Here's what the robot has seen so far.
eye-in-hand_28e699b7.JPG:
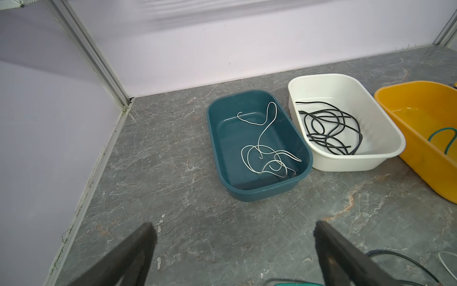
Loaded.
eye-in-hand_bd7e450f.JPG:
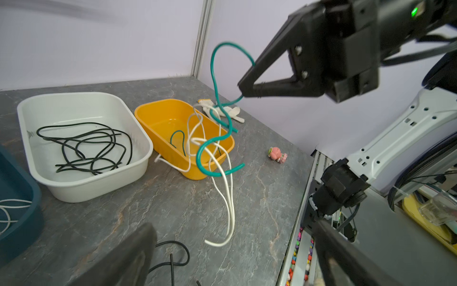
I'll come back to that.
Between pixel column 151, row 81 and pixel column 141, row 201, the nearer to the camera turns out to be pixel column 141, row 201.
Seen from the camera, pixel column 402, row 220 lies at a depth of 0.543 metres.
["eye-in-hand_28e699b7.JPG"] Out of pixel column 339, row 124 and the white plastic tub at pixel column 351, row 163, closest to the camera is the white plastic tub at pixel column 351, row 163.
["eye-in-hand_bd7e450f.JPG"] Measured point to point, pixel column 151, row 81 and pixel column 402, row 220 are 1.034 metres apart.
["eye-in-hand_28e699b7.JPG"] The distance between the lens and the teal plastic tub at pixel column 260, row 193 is 0.248 metres.
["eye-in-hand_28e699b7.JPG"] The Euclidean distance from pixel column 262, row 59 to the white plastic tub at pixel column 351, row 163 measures 0.436 metres.
